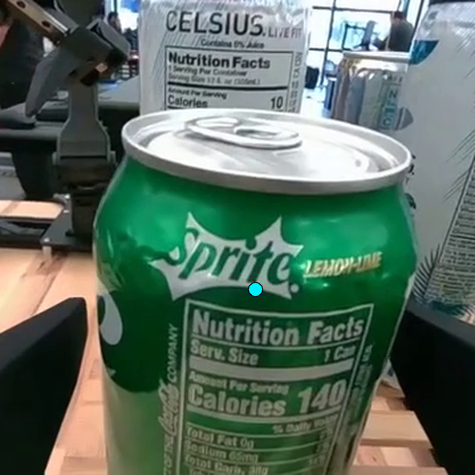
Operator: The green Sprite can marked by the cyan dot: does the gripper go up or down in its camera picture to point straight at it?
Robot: up
